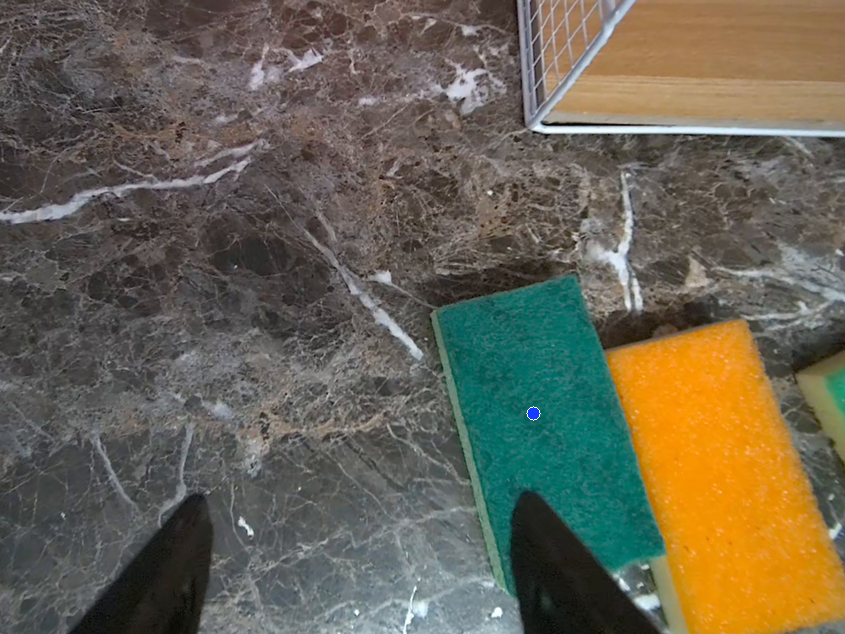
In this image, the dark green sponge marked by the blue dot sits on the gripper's right.
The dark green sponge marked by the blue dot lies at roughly 20.6 cm from the camera.
